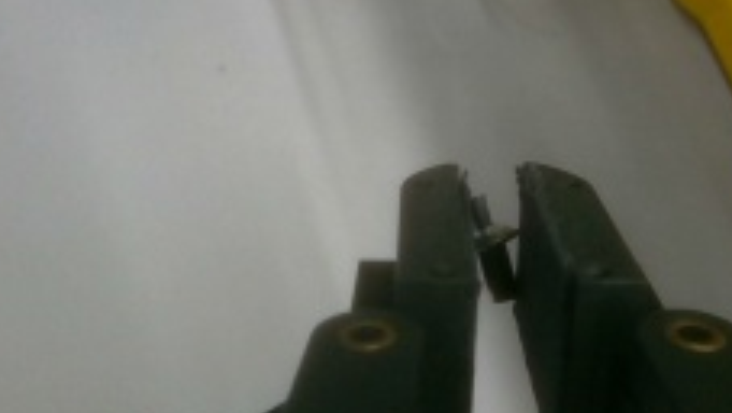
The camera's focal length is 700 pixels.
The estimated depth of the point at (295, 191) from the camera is 18.2 cm.
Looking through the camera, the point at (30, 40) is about 18.9 cm away.
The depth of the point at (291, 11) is 19.7 cm.
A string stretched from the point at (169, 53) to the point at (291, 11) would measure 3.5 cm.
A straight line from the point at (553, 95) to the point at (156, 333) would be 12.2 cm long.
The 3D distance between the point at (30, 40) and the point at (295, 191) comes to 8.1 cm.
